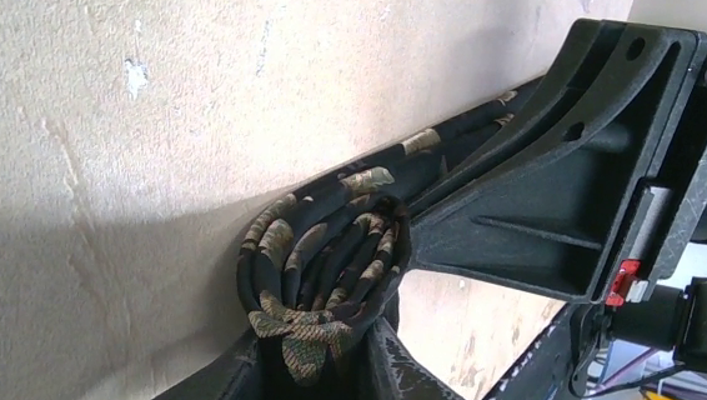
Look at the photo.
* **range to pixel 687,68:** 6.9 inches
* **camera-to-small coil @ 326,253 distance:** 6.9 inches
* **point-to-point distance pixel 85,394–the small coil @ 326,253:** 3.2 inches
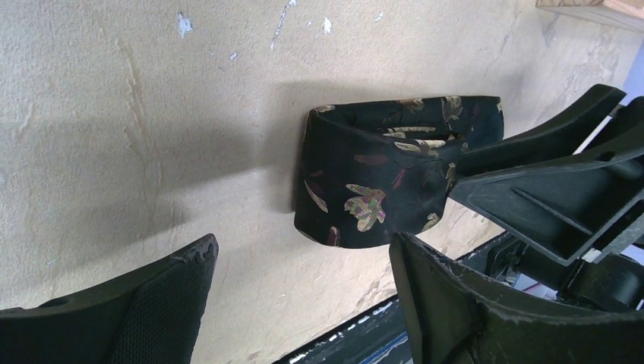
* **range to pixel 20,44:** 4.1 inches
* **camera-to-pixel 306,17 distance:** 6.2 inches
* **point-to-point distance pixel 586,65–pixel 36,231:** 21.6 inches
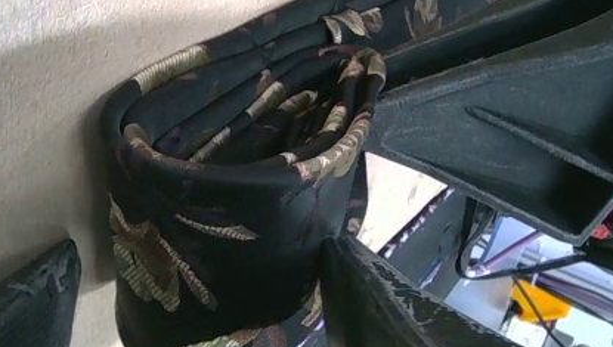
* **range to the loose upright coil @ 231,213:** 4.9 inches
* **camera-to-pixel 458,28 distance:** 7.9 inches
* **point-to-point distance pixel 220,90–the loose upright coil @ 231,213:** 1.9 inches
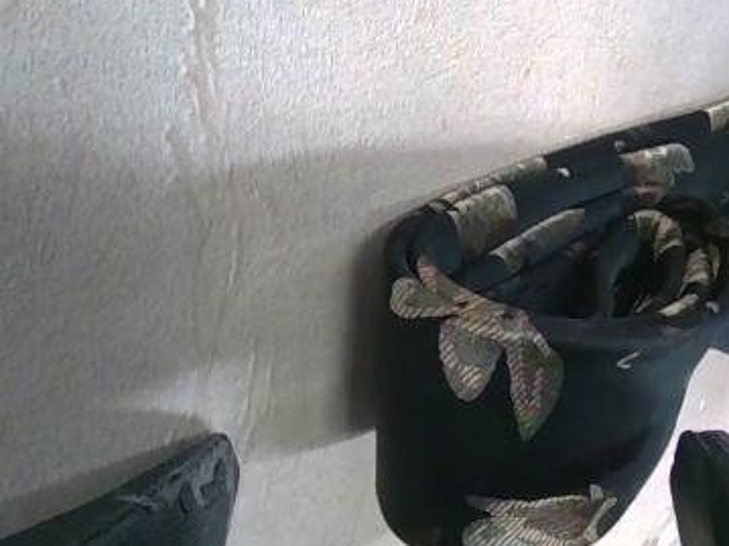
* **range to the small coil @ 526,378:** 5.5 inches
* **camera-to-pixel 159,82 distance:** 5.1 inches
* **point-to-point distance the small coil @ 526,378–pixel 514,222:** 1.7 inches
